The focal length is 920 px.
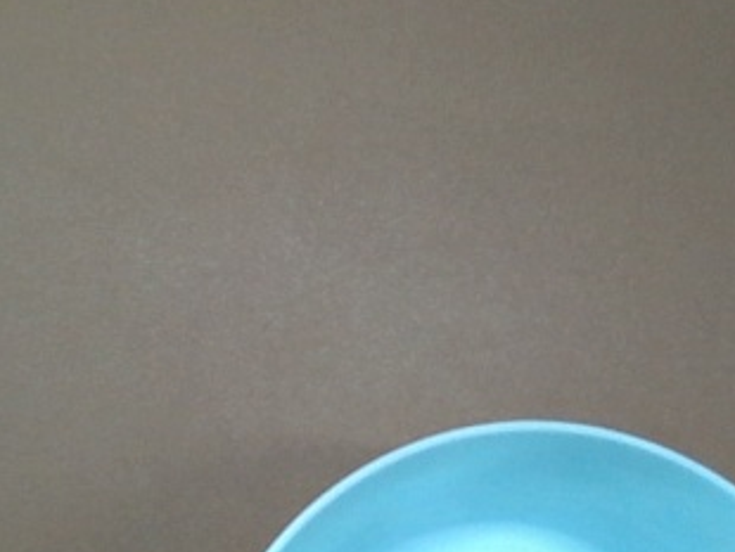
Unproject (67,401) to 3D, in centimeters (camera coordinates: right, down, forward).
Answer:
(-7.7, 3.2, 23.3)

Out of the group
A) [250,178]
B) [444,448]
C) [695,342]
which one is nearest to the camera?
[444,448]

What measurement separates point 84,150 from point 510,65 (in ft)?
0.38

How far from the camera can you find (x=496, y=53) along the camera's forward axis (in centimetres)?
24.2

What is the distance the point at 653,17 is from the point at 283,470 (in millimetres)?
148

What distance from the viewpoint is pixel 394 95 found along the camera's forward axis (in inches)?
9.55

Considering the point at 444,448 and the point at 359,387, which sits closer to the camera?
the point at 444,448

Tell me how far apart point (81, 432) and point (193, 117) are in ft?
0.29

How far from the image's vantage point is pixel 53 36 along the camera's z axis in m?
0.26

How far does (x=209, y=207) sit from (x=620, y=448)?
0.414ft

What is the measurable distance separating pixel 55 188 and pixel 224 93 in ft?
0.17

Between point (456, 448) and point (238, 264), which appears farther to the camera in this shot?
point (238, 264)

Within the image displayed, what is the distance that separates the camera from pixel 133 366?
0.23m

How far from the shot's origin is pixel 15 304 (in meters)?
0.24

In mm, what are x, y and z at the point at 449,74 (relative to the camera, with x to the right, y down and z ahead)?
(21, -52, 242)

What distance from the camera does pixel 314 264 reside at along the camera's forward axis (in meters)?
0.23

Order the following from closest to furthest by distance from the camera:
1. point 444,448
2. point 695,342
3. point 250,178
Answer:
point 444,448 → point 695,342 → point 250,178

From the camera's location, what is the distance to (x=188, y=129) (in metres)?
0.25

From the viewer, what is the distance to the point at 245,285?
0.772 feet

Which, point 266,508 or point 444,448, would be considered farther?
point 266,508

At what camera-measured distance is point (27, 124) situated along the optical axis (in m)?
0.25

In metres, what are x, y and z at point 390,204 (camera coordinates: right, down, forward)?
(0.006, -0.018, 0.236)

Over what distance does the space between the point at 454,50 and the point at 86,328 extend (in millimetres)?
119
